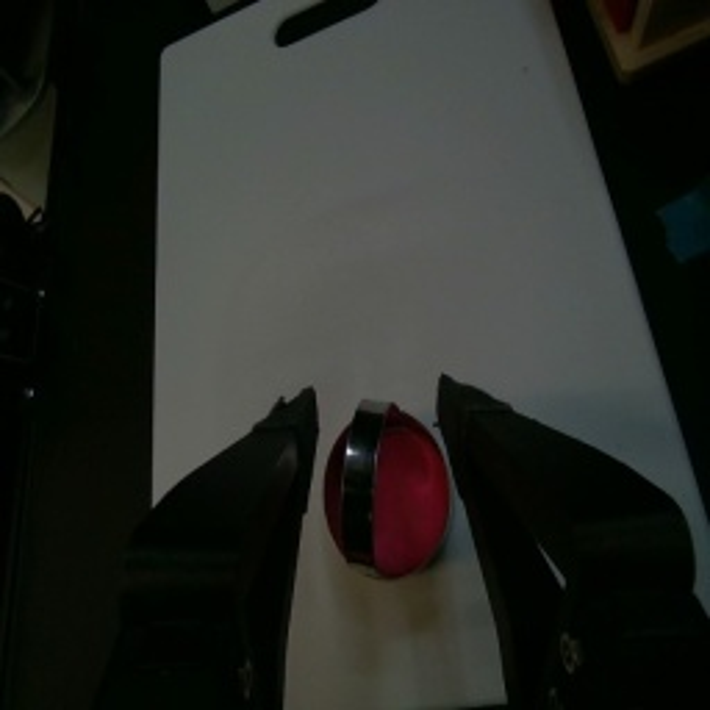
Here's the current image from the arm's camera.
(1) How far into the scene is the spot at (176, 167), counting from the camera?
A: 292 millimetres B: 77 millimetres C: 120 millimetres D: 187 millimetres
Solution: A
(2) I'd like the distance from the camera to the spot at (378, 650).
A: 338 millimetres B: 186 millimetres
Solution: B
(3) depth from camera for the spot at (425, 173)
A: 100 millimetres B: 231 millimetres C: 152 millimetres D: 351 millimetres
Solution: B
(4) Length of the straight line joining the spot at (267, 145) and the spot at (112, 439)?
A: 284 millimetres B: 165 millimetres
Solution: B
